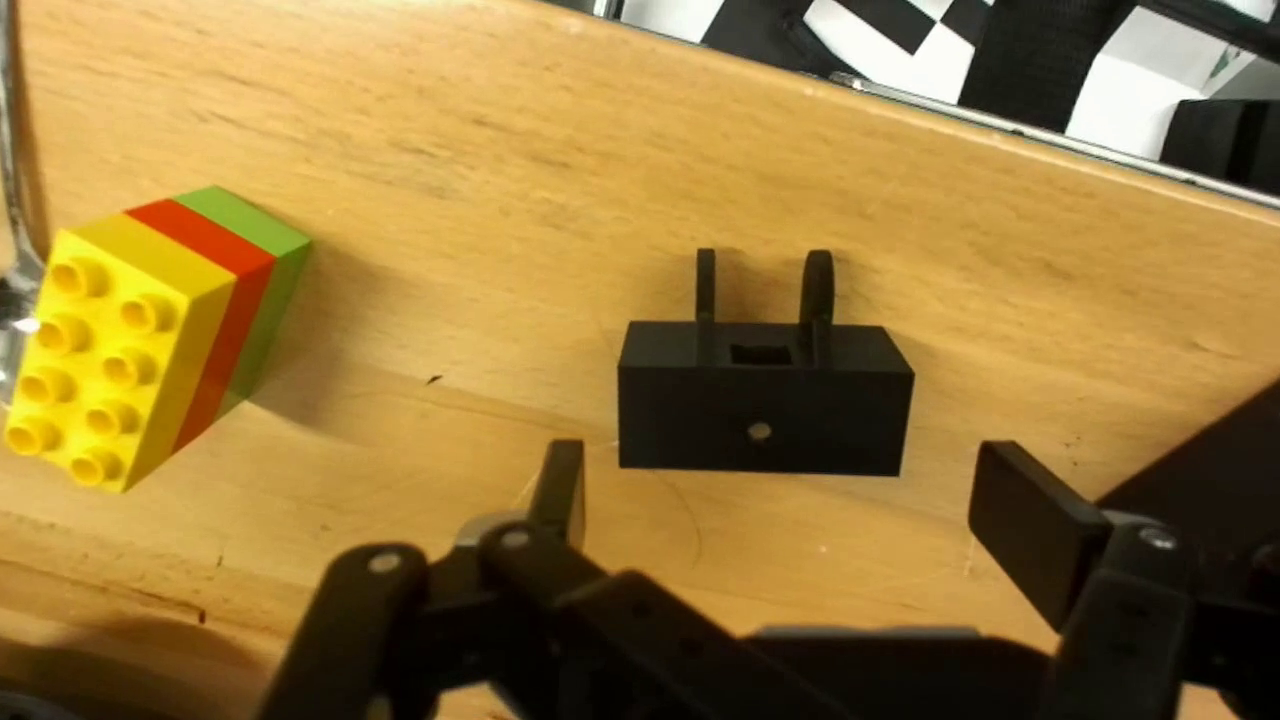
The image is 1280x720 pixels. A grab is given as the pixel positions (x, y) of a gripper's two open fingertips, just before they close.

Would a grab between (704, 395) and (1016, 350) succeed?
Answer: No

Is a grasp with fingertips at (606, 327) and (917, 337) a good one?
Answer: Yes

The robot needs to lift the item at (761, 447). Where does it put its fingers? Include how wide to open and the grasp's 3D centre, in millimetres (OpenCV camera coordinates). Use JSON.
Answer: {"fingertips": [[605, 366], [914, 343]], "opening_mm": 90, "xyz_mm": [33, -3, 215]}

